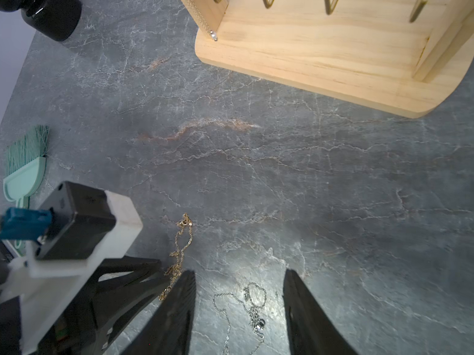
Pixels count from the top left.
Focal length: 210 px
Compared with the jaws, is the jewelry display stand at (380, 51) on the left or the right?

right

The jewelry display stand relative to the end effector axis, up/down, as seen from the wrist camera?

up by 0.092 m

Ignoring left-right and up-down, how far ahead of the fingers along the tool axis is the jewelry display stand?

0.131 m

